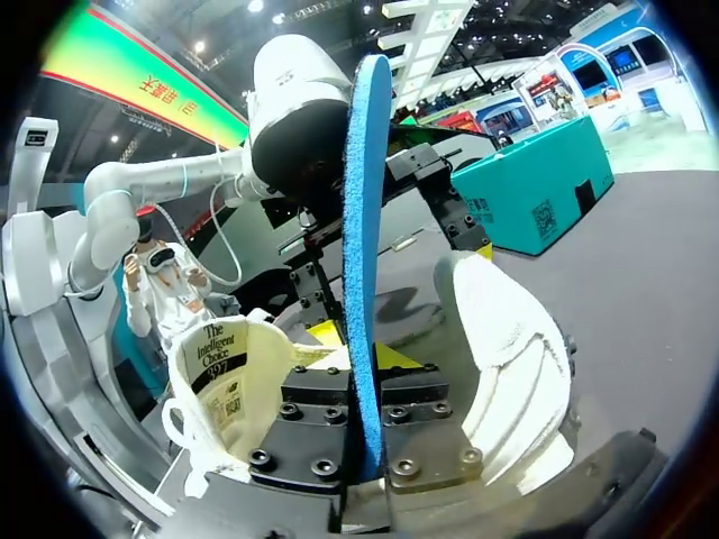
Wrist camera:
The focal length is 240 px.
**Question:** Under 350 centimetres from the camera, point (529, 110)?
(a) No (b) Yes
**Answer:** (a) No

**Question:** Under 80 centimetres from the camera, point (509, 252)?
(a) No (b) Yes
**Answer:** (b) Yes

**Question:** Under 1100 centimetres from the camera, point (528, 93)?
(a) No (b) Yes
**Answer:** (b) Yes

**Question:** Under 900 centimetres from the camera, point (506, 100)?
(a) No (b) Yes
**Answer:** (b) Yes

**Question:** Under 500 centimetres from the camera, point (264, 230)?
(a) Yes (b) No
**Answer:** (a) Yes

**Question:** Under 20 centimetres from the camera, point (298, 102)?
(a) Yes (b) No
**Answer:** (a) Yes

